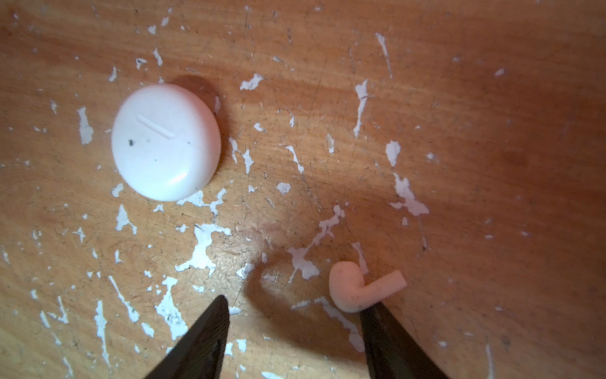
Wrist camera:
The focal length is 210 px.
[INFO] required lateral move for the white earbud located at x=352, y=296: right
